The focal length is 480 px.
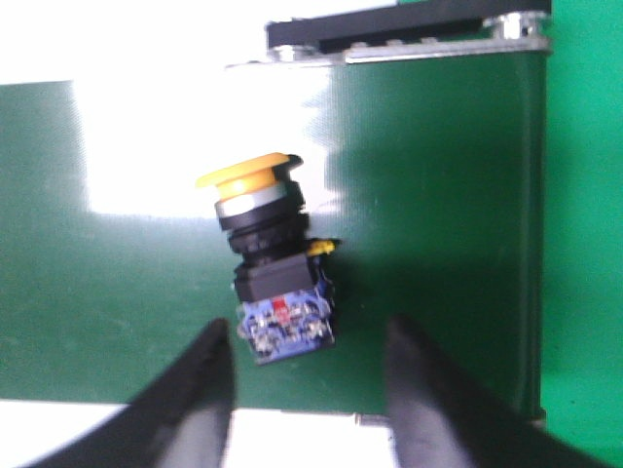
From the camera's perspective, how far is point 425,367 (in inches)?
3.44

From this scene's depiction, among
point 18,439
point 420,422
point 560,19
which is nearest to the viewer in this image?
point 420,422

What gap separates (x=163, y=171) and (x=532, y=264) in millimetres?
159

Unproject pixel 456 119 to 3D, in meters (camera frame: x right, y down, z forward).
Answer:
(0.059, -0.041, 0.191)

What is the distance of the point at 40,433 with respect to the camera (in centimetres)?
29.1

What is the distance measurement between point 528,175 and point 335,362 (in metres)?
0.110

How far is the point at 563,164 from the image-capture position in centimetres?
25.3

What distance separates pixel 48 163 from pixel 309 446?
8.09 inches

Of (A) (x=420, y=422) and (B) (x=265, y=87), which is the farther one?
(B) (x=265, y=87)

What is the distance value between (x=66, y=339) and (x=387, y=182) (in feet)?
0.528

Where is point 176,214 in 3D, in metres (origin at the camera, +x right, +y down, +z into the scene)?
(-0.057, -0.004, 0.209)

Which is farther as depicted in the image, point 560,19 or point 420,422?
point 560,19

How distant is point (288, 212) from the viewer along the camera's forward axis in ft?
0.615

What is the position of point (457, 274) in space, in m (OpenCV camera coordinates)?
(0.061, 0.021, 0.197)

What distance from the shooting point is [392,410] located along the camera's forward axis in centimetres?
10.7

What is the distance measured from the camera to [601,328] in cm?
25.7

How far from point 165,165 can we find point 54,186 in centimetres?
5.2

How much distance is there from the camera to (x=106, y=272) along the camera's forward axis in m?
0.215

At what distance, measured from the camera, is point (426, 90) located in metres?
0.192

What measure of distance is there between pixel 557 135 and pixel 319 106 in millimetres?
137

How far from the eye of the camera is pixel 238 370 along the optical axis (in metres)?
0.213

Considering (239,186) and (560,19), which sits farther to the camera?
(560,19)

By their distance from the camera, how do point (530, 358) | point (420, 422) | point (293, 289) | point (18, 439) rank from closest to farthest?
point (420, 422) → point (293, 289) → point (530, 358) → point (18, 439)
